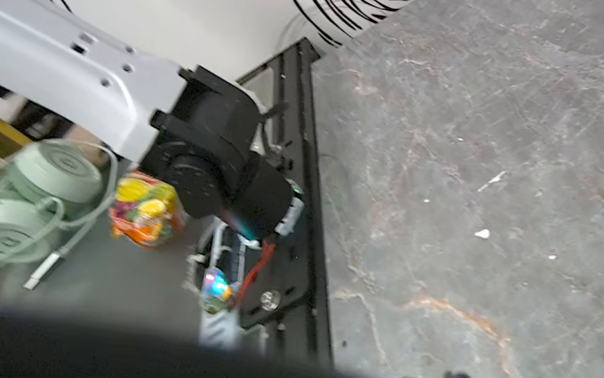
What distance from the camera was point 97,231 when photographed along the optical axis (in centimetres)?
71.2

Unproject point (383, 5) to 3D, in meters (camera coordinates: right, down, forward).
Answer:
(0.119, -0.254, 0.659)

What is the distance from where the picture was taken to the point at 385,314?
13.76 inches

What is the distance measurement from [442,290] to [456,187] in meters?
0.084

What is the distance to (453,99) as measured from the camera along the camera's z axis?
1.401 feet

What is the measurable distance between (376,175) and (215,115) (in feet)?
0.490

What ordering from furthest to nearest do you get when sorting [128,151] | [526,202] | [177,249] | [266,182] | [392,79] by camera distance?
[177,249] → [392,79] → [266,182] → [128,151] → [526,202]

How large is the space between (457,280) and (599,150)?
5.44 inches

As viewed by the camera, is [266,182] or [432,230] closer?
[432,230]

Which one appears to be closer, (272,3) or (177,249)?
(177,249)

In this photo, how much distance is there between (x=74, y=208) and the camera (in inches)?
28.68

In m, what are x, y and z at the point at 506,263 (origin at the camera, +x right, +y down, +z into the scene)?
(0.141, 0.050, 0.304)

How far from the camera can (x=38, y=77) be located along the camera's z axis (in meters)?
0.363

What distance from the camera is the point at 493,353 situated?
0.921 feet

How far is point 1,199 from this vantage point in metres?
0.706

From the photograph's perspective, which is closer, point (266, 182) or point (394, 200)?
point (394, 200)

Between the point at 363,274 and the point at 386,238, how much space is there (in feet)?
0.107

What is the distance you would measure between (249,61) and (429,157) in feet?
1.320

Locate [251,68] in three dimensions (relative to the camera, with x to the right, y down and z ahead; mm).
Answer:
(-69, -173, 733)

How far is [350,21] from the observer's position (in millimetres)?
678

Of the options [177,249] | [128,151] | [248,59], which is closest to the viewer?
[128,151]

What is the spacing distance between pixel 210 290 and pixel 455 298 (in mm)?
230

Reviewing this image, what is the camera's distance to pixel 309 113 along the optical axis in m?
0.567
